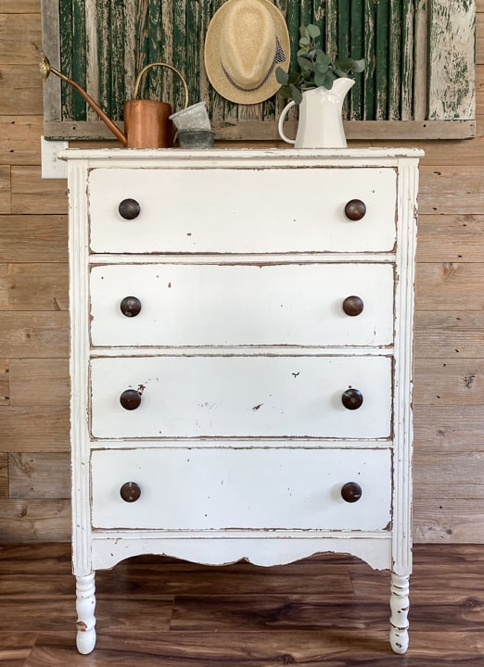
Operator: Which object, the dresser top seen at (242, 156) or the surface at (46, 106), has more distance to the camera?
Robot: The surface at (46, 106) sits farther back.
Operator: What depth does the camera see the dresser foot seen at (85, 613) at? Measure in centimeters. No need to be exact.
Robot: It's roughly 202 cm from the lens.
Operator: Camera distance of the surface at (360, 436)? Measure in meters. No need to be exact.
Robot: Roughly 1.98 m.
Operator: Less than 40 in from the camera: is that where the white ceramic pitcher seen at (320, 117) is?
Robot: no
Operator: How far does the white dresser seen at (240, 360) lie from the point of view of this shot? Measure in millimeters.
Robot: Estimated at 1963 mm.
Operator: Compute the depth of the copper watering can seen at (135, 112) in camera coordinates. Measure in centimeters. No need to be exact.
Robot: About 215 cm from the camera.
